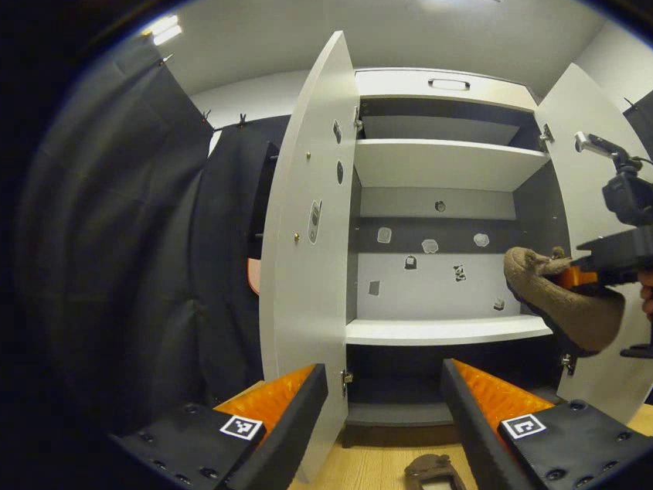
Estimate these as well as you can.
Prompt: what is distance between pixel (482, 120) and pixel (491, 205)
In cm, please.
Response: 32.1 centimeters

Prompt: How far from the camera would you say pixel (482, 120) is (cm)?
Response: 53.8 centimeters

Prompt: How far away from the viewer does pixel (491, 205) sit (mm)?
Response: 659 millimeters

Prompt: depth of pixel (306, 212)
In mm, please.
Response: 265 millimeters

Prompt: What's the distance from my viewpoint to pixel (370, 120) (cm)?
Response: 66.3 centimeters

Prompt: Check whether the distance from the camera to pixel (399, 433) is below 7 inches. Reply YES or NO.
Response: NO

